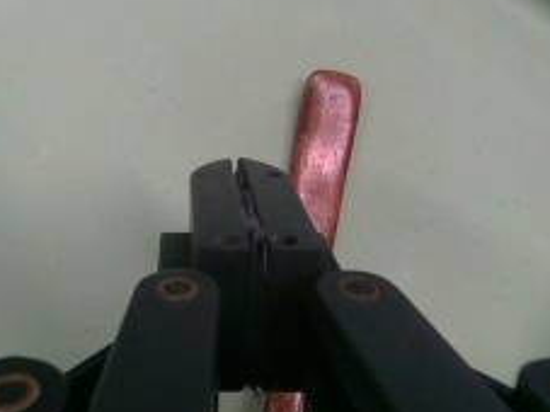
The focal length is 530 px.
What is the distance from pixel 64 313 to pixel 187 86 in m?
0.075

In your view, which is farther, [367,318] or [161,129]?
[161,129]

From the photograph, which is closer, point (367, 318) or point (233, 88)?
point (367, 318)

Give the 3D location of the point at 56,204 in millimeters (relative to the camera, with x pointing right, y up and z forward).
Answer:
(-63, 0, 145)

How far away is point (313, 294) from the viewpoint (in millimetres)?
74

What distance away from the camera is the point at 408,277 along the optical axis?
15.1cm

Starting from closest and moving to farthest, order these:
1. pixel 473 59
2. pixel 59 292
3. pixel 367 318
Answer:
pixel 367 318
pixel 59 292
pixel 473 59

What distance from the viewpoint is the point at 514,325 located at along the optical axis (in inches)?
5.97

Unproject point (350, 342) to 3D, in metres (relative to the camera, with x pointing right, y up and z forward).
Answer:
(0.008, -0.016, 0.064)

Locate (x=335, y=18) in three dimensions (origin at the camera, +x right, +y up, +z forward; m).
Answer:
(0.018, 0.057, 0.162)

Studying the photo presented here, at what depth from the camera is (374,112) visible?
15.8 centimetres

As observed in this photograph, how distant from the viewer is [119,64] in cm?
15.4

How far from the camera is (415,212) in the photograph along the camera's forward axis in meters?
0.155

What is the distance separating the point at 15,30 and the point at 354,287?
13.7 centimetres

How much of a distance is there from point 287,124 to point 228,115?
1.7 cm

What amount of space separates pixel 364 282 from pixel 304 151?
0.267ft

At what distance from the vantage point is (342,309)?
7.0 centimetres

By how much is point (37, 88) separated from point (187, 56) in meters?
0.047

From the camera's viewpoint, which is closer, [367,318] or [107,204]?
[367,318]

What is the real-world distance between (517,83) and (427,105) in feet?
0.088

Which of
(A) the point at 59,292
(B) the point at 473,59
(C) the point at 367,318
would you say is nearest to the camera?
(C) the point at 367,318

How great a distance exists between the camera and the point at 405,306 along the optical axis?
0.233 ft

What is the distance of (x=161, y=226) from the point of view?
147 mm
